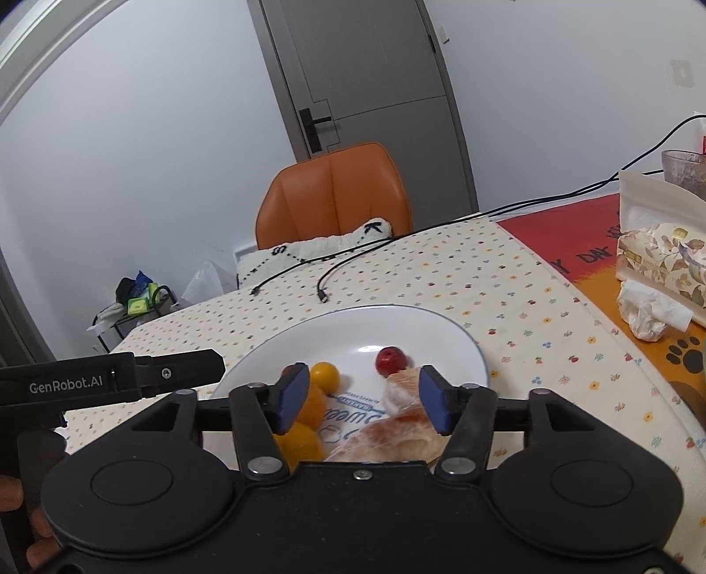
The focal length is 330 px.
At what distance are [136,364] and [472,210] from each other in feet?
6.214

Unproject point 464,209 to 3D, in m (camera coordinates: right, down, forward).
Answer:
(0.582, -0.475, 1.791)

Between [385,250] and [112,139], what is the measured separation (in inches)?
76.81

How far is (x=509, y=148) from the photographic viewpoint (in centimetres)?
119.2

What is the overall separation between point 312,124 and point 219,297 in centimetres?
129.8

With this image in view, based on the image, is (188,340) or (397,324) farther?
(188,340)

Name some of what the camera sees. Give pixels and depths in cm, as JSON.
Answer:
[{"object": "small red fruit", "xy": [391, 360], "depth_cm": 25.2}, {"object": "white plate", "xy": [397, 327], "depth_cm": 27.8}, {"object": "small yellow-orange fruit", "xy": [324, 375], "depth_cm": 25.3}]

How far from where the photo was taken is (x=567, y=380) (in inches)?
7.90

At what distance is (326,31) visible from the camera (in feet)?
4.273

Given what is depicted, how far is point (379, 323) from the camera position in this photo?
288 mm

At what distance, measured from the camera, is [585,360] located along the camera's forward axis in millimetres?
208

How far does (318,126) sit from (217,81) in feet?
2.069

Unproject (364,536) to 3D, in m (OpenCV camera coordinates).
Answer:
(0.000, 0.037, 0.040)

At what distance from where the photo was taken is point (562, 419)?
72 mm

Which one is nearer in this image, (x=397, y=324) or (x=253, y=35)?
(x=397, y=324)

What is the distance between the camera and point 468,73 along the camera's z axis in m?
1.230

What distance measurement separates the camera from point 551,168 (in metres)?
0.955

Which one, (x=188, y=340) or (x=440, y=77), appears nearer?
(x=188, y=340)
